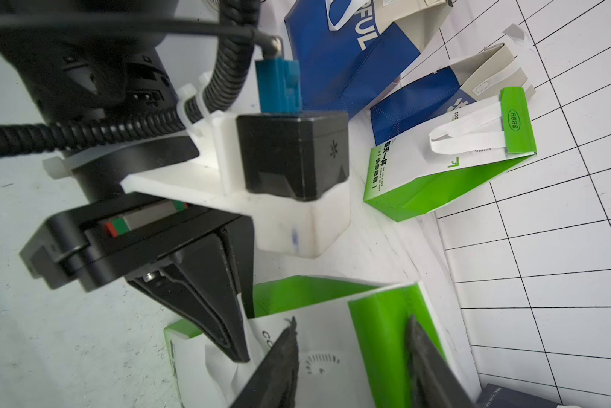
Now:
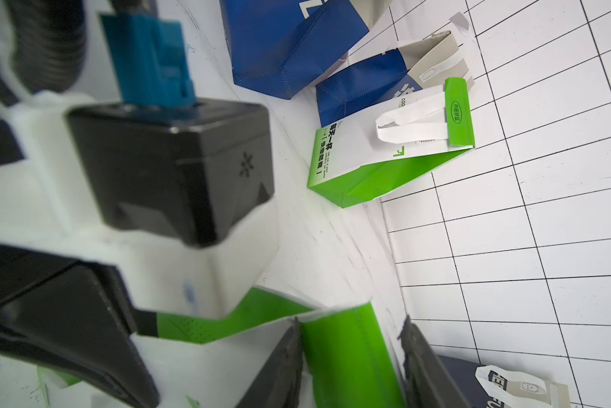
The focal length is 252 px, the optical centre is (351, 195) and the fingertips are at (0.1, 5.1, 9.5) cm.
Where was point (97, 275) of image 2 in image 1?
[222, 243]
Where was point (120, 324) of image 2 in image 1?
[232, 283]
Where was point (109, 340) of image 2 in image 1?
[225, 293]
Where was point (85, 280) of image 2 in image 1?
[216, 244]
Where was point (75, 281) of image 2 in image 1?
[211, 243]
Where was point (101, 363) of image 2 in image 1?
[219, 311]
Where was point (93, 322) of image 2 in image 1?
[218, 276]
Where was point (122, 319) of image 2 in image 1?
[233, 280]
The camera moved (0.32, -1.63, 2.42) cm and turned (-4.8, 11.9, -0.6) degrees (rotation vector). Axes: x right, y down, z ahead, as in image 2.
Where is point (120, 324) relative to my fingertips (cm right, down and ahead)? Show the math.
Match in image 1: (232, 283)
Lens distortion: small
Corrected for the turn = (232, 283) rotated by (4.8, -11.9, 0.6) degrees = (164, 268)
Shift in y = 268 - 324 = -56 px
Pixels from centre = 268 - 195 = 73 px
Depth = (focal length · move down - pixels from centre · move ahead) / shift = (252 · (-1.63) - 73 · 2.42) / (-56) = (-410.76 - 176.66) / (-56) = -587.42 / (-56) = 10.5 cm
Right of the camera ≈ -9.6 cm
Down from the camera ≈ 5.0 cm
From the fingertips = (right, down, depth) - fingertips = (-9.6, 5.0, 10.5) - (0.1, 5.1, 9.5) = (-9.7, -0.1, 1.0) cm
Between the fingers? no
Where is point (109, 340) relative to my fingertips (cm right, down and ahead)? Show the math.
Match in image 1: (225, 293)
Lens distortion: small
Corrected for the turn = (225, 293) rotated by (4.8, -11.9, 0.6) degrees = (155, 279)
Shift in y = 279 - 340 = -61 px
Pixels from centre = 279 - 195 = 84 px
Depth = (focal length · move down - pixels from centre · move ahead) / shift = (252 · (-1.63) - 84 · 2.42) / (-61) = (-410.76 - 203.28) / (-61) = -614.04 / (-61) = 10.1 cm
Right of the camera ≈ -9.7 cm
Down from the camera ≈ 5.4 cm
From the fingertips = (right, down, depth) - fingertips = (-9.7, 5.4, 10.1) - (0.1, 5.1, 9.5) = (-9.8, 0.3, 0.6) cm
Between the fingers? no
